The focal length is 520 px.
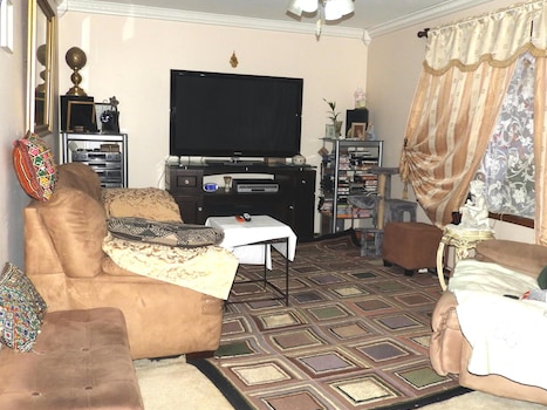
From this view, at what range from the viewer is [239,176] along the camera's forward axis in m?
5.95

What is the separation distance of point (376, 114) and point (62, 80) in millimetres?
3436

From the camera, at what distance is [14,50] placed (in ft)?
9.12

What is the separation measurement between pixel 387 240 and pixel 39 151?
128 inches

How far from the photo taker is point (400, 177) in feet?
18.3

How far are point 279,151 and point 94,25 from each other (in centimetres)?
234

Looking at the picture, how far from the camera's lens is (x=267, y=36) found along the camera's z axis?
591 cm

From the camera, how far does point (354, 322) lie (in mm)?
3599

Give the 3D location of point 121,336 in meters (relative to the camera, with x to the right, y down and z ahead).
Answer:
(-0.65, 0.57, 2.29)

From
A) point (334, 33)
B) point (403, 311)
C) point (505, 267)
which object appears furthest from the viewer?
point (334, 33)

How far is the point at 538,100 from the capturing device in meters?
3.74

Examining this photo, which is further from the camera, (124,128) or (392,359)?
(124,128)

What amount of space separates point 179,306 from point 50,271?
659mm

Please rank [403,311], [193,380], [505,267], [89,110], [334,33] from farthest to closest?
1. [334,33]
2. [89,110]
3. [403,311]
4. [505,267]
5. [193,380]

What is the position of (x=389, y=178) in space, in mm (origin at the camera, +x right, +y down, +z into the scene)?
(1213, -277, 5422)

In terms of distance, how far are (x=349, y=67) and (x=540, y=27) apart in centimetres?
277

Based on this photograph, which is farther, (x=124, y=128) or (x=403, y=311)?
(x=124, y=128)

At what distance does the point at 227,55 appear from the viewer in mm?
5801

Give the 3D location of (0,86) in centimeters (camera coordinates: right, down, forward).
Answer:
(-127, -55, 246)

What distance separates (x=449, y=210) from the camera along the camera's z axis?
15.1 feet

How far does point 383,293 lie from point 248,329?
1.32m

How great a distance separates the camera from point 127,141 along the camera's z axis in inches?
206

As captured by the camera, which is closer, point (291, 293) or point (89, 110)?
point (291, 293)
